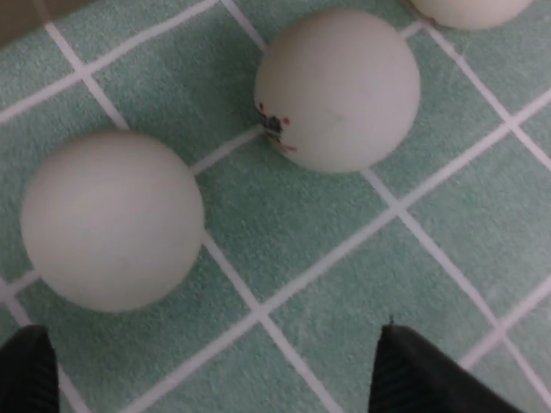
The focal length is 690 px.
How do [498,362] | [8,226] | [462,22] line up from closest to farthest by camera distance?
[8,226] < [498,362] < [462,22]

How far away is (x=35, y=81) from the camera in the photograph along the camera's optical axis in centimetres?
17.3

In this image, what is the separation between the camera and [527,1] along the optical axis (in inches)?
7.94

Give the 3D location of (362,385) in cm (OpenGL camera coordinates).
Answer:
(2.0, -4.3, -16.8)

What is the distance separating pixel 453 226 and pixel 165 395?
0.089 metres

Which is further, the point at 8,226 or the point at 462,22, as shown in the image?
the point at 462,22

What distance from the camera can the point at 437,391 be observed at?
0.094m

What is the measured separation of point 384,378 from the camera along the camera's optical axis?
114 millimetres

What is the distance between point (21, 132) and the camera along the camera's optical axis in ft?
0.548

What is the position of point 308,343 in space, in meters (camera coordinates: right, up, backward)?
(0.008, -0.033, -0.168)

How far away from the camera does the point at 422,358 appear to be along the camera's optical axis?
4.08 inches

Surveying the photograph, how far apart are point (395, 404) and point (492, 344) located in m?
0.081

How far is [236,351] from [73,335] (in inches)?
1.49

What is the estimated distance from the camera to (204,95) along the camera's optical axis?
0.184m

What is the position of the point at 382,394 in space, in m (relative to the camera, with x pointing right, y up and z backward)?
(0.017, -0.030, -0.115)

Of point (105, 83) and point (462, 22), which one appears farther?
point (462, 22)

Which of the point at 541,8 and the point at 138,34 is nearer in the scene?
the point at 138,34

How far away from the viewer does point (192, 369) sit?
0.158 m

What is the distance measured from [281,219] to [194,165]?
0.026 m

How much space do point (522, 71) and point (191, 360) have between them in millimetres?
134

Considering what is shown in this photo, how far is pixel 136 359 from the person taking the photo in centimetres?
15.6

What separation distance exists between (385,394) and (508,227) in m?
0.097

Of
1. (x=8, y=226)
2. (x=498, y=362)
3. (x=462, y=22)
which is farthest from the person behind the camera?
(x=462, y=22)
